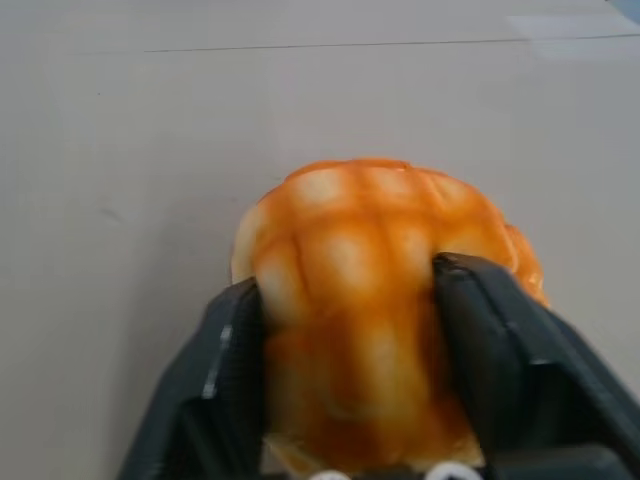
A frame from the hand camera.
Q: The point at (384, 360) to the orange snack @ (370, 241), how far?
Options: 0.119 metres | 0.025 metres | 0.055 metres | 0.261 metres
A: 0.025 metres
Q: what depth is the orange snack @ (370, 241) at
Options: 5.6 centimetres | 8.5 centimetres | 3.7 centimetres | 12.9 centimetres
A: 8.5 centimetres
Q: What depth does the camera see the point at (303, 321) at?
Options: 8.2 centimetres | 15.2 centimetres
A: 8.2 centimetres
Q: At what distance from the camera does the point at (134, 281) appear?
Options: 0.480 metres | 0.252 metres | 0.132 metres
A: 0.132 metres
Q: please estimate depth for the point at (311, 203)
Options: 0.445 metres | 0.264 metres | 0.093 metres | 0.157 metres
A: 0.093 metres
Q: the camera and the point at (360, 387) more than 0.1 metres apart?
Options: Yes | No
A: No
